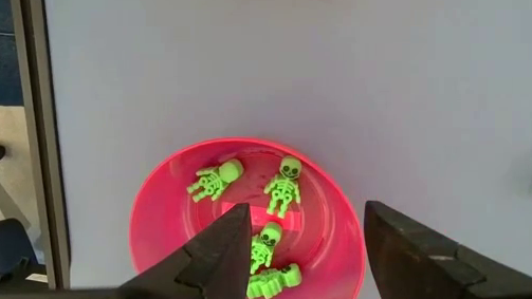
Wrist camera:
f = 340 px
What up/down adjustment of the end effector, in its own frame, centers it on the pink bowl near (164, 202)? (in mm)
Move the gripper 31 millimeters down.

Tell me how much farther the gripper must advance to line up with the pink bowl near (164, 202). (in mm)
Estimated 75 millimeters.

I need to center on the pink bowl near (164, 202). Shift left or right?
Should be left.

